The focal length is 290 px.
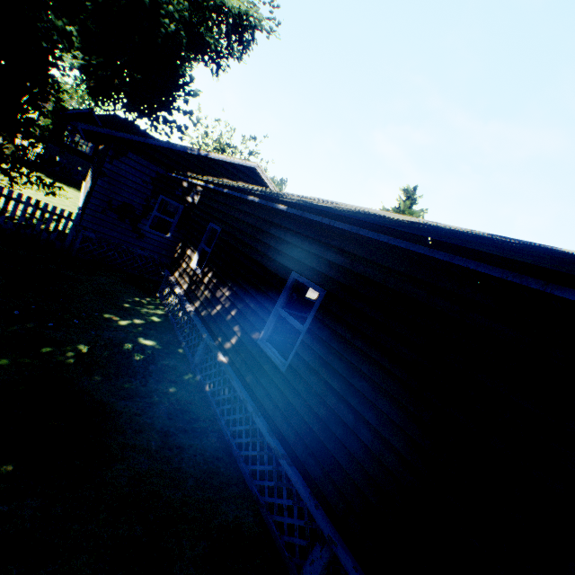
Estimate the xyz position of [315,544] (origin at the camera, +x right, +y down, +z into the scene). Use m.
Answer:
(0.37, 3.37, 3.77)

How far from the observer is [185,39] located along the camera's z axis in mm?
21781

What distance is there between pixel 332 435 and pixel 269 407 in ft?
4.57

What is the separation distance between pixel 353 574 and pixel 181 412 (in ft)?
13.0

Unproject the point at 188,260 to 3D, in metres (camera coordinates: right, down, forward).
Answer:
(-3.42, -0.91, 9.91)

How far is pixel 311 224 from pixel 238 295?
8.52 feet

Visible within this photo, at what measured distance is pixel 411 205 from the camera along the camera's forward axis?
25.3 metres

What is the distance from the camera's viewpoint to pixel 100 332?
23.3 ft

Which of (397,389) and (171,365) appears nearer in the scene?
(397,389)

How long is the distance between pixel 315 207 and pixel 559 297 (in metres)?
2.68

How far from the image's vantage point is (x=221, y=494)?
4.53 metres

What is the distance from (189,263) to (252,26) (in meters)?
22.3

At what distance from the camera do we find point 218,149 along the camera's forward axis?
5972 cm

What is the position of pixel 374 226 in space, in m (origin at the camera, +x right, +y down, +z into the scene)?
(0.85, -0.59, 2.81)

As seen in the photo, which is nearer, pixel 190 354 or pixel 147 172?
pixel 190 354

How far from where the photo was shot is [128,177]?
11031mm

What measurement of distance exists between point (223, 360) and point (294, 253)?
2828 mm

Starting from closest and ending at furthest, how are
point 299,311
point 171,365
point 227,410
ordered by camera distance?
point 227,410 → point 171,365 → point 299,311

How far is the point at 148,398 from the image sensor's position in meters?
5.76

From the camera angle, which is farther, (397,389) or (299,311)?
(299,311)

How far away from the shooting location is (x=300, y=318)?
15.1 meters

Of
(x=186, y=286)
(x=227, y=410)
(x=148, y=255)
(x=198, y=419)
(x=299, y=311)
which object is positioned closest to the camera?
(x=198, y=419)

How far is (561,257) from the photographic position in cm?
322
